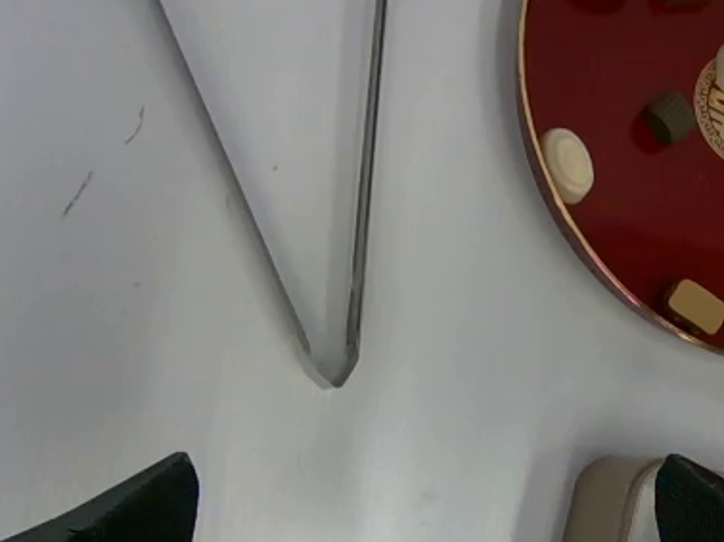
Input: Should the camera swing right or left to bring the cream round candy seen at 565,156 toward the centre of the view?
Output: right
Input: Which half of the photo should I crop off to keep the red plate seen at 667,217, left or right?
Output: left
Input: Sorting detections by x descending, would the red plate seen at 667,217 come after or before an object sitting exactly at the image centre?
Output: before
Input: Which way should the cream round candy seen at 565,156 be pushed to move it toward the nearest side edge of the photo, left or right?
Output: right
